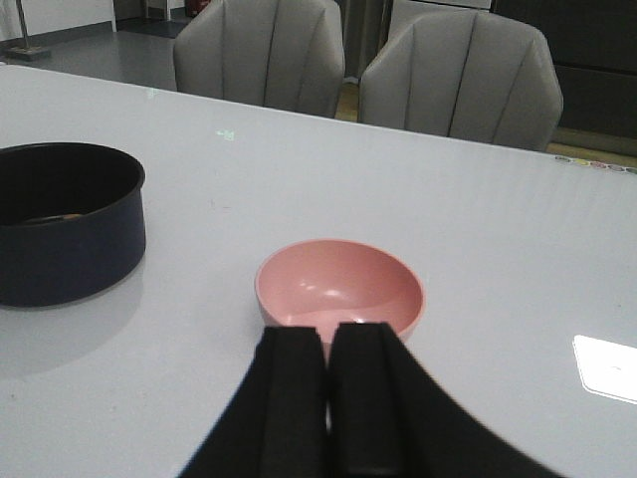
depth order the spot at (70, 288) vs the spot at (54, 130) - farther = The spot at (54, 130)
straight-line distance the spot at (54, 130) to the spot at (70, 288) = 44.1 cm
the spot at (248, 45) to the spot at (457, 457) depth separation = 127.6 cm
